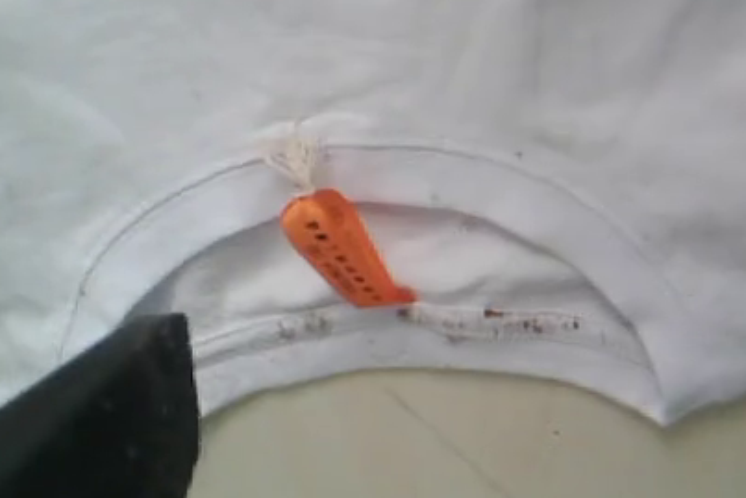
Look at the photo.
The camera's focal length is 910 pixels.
The forward distance from the fingertips along the approach axis to the orange tag at (326, 230) is 4.8 inches.
